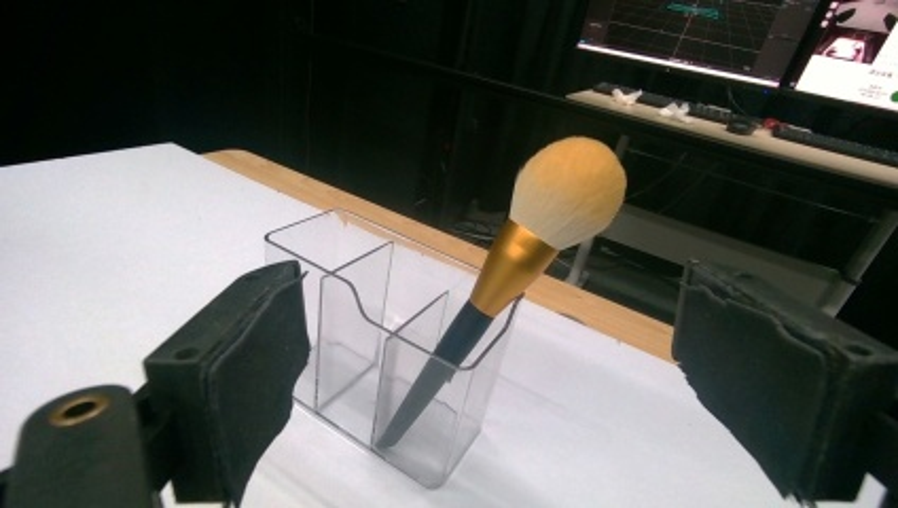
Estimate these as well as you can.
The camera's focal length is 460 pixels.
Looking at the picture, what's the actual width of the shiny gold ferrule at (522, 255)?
~2.3cm

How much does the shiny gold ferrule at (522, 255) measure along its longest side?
~4.5cm

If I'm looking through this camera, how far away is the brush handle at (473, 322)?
~23.1cm

